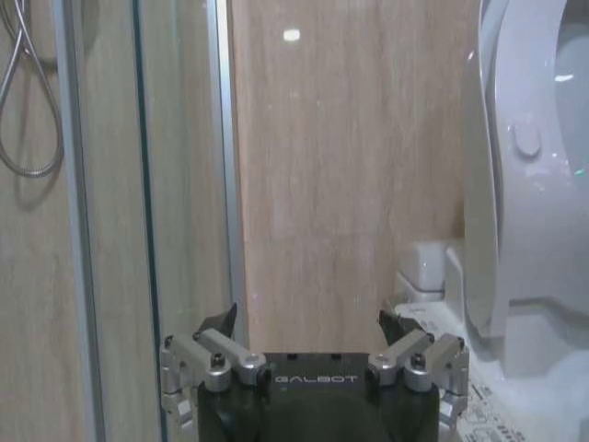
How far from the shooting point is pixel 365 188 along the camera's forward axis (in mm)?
742

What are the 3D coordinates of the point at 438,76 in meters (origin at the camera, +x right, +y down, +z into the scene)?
(0.343, -0.274, 0.731)

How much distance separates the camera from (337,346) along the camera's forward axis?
0.753 metres

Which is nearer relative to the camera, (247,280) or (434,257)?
(434,257)

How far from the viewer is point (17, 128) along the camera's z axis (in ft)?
2.408

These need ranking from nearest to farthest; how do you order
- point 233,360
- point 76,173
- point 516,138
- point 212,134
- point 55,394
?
point 233,360, point 76,173, point 516,138, point 212,134, point 55,394

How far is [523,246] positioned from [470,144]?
120 millimetres

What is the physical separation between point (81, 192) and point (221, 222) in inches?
17.33

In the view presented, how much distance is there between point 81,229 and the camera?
0.890 feet

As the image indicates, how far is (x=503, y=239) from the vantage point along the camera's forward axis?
15.04 inches

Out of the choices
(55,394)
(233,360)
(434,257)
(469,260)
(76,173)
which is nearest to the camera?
(233,360)

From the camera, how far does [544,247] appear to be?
381 mm

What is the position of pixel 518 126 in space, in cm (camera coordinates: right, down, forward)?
(28.0, -9.5, 37.9)

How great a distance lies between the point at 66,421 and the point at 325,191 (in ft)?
2.685

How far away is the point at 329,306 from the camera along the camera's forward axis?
0.745 m

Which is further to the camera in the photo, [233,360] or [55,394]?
[55,394]

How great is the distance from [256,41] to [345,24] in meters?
0.220

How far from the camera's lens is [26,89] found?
28.74 inches

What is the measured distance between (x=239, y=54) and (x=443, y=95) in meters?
0.504

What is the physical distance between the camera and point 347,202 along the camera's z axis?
2.433ft

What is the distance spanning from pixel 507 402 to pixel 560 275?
0.464 feet

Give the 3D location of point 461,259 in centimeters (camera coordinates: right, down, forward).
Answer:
(26.5, 4.1, 48.6)

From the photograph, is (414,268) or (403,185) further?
(403,185)
